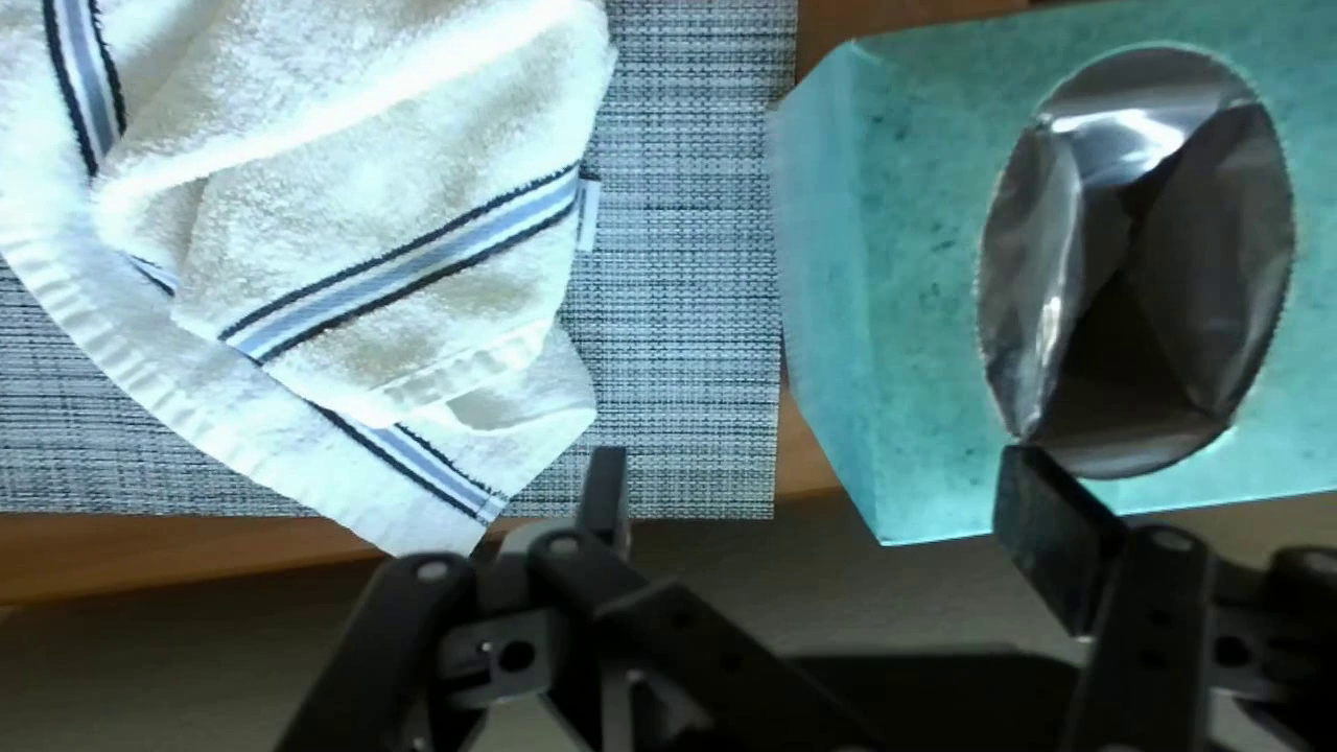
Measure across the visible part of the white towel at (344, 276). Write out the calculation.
Actual size ≈ 18.8 cm
Edge pixels: (19, 276), (565, 276)
Size in the image = 565 - 19 = 546 px
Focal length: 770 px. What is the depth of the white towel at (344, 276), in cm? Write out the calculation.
Depth = focal length * actual size / size in the image = 770 * 18.8 / 546 = 26.5 cm
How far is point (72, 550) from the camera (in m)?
0.33
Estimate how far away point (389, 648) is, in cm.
9.5
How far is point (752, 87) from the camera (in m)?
0.28
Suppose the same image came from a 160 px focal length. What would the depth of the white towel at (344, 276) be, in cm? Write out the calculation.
Depth = focal length * actual size / size in the image = 160 * 18.8 / 546 = 5.5 cm
